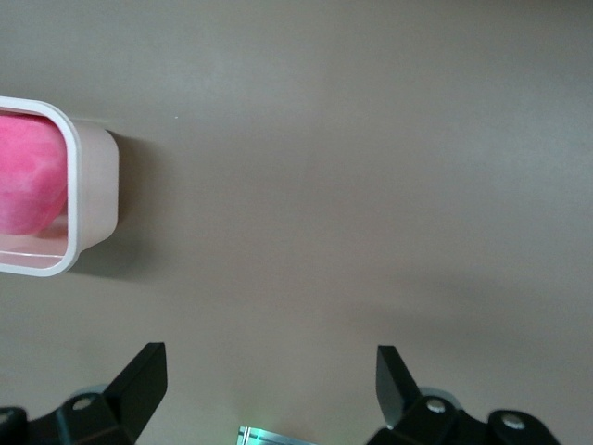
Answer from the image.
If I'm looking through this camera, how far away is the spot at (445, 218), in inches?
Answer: 22.3 inches
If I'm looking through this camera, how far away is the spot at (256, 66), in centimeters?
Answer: 55.4 centimeters
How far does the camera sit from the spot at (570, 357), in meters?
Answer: 0.586 meters
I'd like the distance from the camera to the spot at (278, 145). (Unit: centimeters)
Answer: 57.2 centimeters
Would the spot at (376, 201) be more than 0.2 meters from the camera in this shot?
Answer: yes
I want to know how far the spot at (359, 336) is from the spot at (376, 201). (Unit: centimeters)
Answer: 23.3 centimeters
